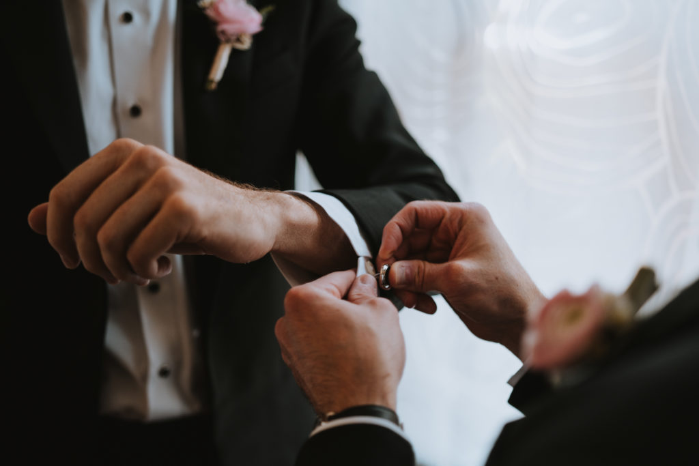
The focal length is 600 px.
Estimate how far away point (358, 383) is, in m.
0.443
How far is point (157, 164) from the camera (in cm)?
47.5
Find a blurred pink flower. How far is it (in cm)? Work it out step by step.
Location: (564, 329)
Edge pixels: (529, 363), (603, 293)
Size in pixels = sqrt((603 - 529)^2 + (363 - 293)^2) = 102 px
Physical size ≈ 5.5 cm
Distance = focal length * physical size / size in pixels = 600 * 5.5 / 102 = 32.4 cm
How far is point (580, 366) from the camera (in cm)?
32.6
